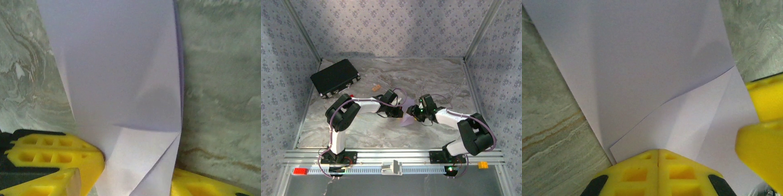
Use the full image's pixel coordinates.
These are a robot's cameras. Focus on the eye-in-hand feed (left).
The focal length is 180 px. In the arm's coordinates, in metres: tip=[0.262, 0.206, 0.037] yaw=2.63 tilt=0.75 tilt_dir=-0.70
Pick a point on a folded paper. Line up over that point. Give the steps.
Folded paper: at (116, 67)
Going straight down, the gripper lands at: (142, 158)
Gap right in the picture ≈ -0.020 m
Gap up in the picture ≈ 0.053 m
Picture right, in the arm's axes = (cos(yaw), sin(yaw)) = (cos(2.63), sin(2.63)) = (-0.872, 0.490)
Picture up, in the arm's axes = (-sin(yaw), cos(yaw)) = (-0.490, -0.872)
Move = gap right * picture right + gap up * picture up = -0.020 * (-0.872, 0.490) + 0.053 * (-0.490, -0.872) = (-0.009, -0.056) m
New position = tip + move = (0.262, 0.206) + (-0.009, -0.056) = (0.253, 0.150) m
Length of the move = sqrt((-0.009)^2 + (-0.056)^2) = 0.057 m
Lined up before the move (within 0.02 m)? 0.057 >= 0.02, so no
